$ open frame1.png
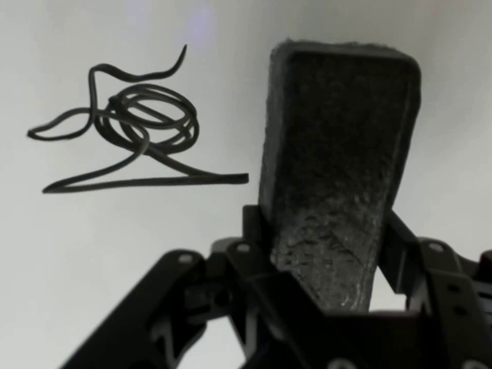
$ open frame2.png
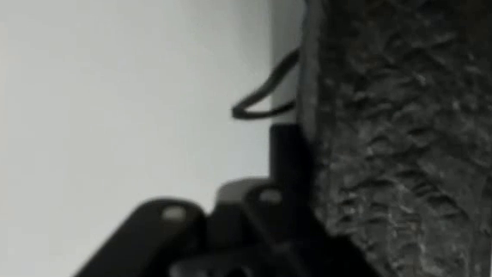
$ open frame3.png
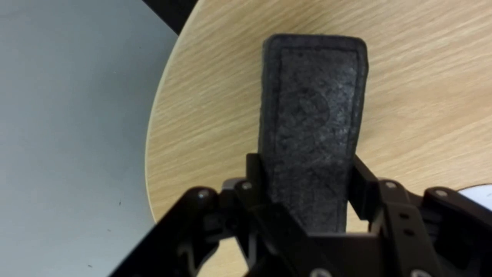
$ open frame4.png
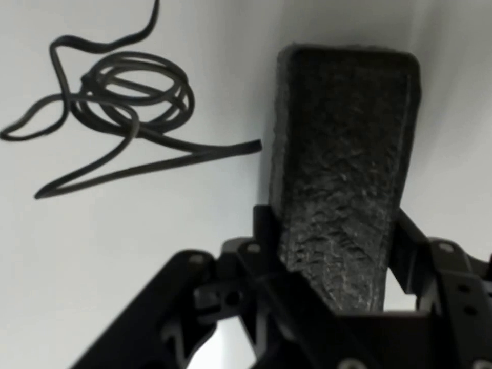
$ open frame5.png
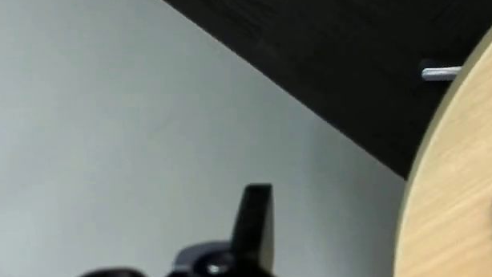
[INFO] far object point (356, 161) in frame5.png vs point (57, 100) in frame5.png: Point (356, 161) in frame5.png.
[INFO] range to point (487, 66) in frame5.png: 410 millimetres.
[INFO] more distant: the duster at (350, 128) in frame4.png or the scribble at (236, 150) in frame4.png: The scribble.
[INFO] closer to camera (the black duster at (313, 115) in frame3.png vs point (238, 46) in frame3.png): The black duster at (313, 115) in frame3.png.
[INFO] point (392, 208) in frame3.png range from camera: 100 millimetres.
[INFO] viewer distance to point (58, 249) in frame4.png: 193 millimetres.
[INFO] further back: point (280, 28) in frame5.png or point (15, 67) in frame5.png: Point (280, 28) in frame5.png.
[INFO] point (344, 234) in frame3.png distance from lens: 97 millimetres.
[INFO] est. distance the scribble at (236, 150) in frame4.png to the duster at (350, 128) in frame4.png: 64 millimetres.
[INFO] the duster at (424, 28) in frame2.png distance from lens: 130 millimetres.
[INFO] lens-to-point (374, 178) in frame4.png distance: 138 millimetres.
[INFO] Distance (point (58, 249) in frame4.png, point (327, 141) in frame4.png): 146 millimetres.
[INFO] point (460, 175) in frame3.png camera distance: 244 millimetres.
